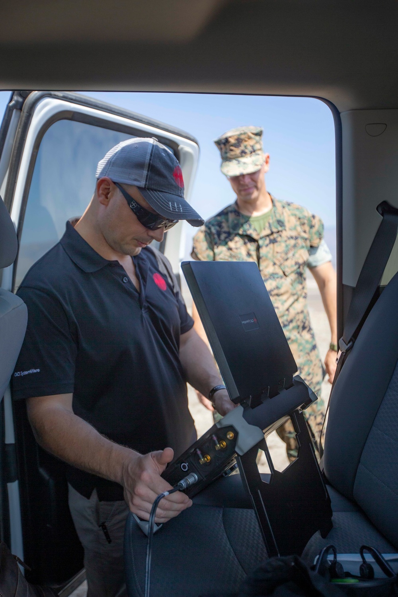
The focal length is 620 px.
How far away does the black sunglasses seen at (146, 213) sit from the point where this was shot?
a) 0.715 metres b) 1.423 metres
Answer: b
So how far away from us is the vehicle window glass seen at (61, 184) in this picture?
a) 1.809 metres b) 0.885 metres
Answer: a
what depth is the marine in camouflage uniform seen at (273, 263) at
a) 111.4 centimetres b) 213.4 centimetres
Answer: b
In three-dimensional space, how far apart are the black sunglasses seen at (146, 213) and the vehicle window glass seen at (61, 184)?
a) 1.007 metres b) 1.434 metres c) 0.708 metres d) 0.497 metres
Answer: d
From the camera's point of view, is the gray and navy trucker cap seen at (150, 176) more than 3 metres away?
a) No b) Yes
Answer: a
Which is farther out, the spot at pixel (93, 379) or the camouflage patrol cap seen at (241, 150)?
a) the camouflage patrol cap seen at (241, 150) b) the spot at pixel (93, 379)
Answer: a
